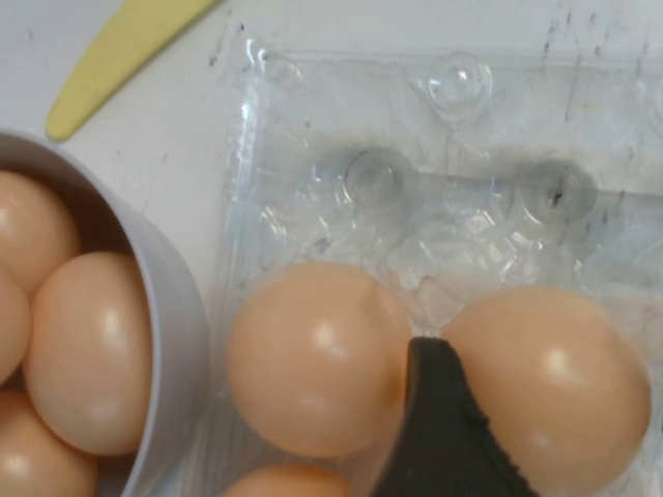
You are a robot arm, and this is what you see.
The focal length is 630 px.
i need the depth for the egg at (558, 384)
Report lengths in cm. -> The camera is 12.0 centimeters from the egg at (558, 384).
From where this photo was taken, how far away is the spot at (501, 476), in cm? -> The camera is 6.8 centimeters from the spot at (501, 476).
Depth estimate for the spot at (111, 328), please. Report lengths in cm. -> Its depth is about 14.6 centimeters.
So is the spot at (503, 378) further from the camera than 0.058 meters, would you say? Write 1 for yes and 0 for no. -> 1
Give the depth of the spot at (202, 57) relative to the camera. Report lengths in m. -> 0.195 meters.
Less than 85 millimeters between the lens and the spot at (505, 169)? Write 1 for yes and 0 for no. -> 0
